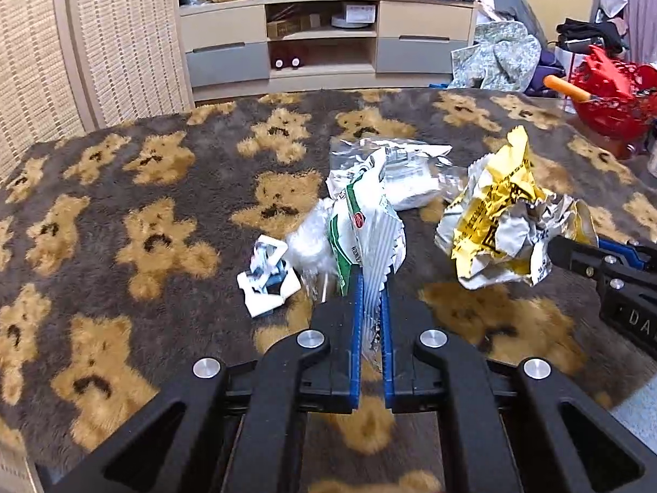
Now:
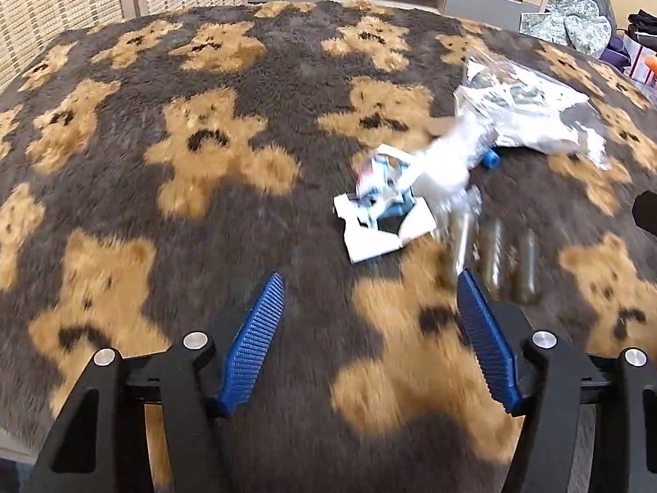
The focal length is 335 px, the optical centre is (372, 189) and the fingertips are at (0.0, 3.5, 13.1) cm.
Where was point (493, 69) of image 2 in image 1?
[360, 148]
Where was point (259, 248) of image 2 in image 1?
[195, 315]
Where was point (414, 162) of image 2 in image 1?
[280, 245]
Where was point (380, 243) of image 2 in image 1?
[270, 302]
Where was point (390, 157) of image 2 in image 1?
[266, 244]
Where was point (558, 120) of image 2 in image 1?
[427, 175]
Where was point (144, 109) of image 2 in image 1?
[110, 221]
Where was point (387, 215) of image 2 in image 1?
[271, 283]
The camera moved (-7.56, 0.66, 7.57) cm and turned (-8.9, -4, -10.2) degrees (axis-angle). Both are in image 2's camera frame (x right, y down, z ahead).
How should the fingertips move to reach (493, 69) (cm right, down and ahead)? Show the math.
Same point in image 1: (360, 148)
Lens distortion: too large to triangulate
Depth by eye ≈ 22.2 cm
Right of the camera ≈ 8.8 cm
Down from the camera ≈ -8.8 cm
From the fingertips = (right, down, depth) − fingertips = (8.8, -8.8, 22.2) − (0.0, 3.5, 13.1) = (8.8, -12.3, 9.1) cm
Would closing now pinch that exact spot? no
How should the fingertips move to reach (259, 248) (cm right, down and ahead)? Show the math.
Same point in image 1: (195, 315)
Lens distortion: too large to triangulate
Depth by eye ≈ 16.7 cm
Right of the camera ≈ -6.0 cm
Down from the camera ≈ 3.1 cm
From the fingertips = (right, down, depth) − fingertips = (-6.0, 3.1, 16.7) − (0.0, 3.5, 13.1) = (-6.0, -0.4, 3.6) cm
Would closing now pinch that exact spot? no
